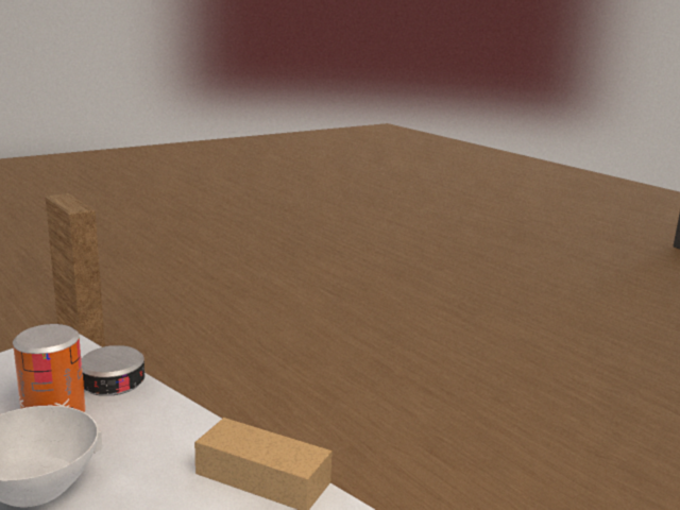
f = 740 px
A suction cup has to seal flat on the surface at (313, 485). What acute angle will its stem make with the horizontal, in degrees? 0
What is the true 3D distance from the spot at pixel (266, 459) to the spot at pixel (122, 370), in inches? 11
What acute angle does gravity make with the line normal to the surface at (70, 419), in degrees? 72
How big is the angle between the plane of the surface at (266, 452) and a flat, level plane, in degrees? 0
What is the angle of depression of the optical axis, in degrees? 19
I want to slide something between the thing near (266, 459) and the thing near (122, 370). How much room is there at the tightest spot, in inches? 7
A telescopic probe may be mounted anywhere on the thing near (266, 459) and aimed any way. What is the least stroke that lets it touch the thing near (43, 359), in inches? 7
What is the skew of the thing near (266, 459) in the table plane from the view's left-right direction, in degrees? 25
